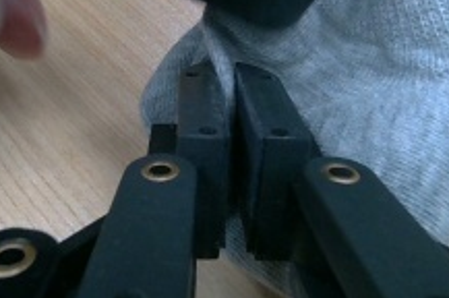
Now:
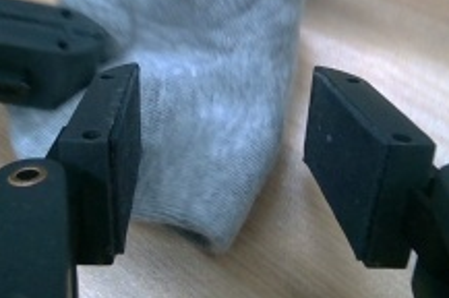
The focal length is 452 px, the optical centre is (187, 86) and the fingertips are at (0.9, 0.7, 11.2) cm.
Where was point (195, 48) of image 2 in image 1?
[383, 74]
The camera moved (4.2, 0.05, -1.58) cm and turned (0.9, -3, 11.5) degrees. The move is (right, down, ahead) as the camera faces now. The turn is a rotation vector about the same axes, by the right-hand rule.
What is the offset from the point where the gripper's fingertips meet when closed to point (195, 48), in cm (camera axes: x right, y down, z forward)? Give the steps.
Match in image 1: (383, 74)
Lens distortion: small
Corrected for the turn = (383, 74) rotated by (-0.9, 3, -11.5) degrees = (406, 39)
Disparity in x = 406 - 195 = 211 px
Pixels from centre = 406 - 187 = 219 px
Depth = (focal length * move right - pixels from centre * move ahead) / disparity = (452 * 4.2 - 219 * (-1.58)) / 211 = (1898.4 - (-346.02)) / 211 = 2244.42 / 211 = 10.6 cm
Right of the camera = (x - centre x) * depth / focal length = (195 - 187) * 10.6 / 452 = 0.2 cm
Down from the camera = (y - centre y) * depth / focal length = (48 - 86) * 10.6 / 452 = -0.9 cm
From the fingertips = (right, down, depth) - fingertips = (0.2, -0.9, 10.6) - (0.9, 0.7, 11.2) = (-0.7, -1.6, -0.6) cm
Would the fingertips close on that exact spot? maybe
